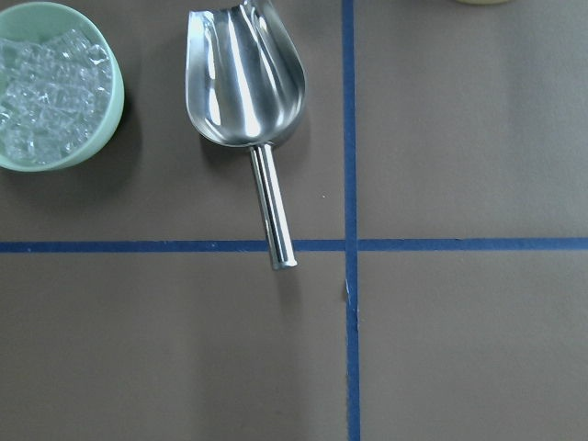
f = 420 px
- Give me the range from the camera to point (96, 66). (Unit: cm) Tell me briefly.
- 34.8 centimetres from the camera.
- How far does the camera sit from point (339, 183), in cm? Tell me briefly.
- 36.3 centimetres from the camera.
- From the camera, how far is point (412, 276), in cm? Tell me briefly.
- Roughly 35.3 centimetres from the viewpoint.
- What's the distance to point (373, 372) from the camera position, in cm? Tell me briefly.
- Depth: 35.0 centimetres.
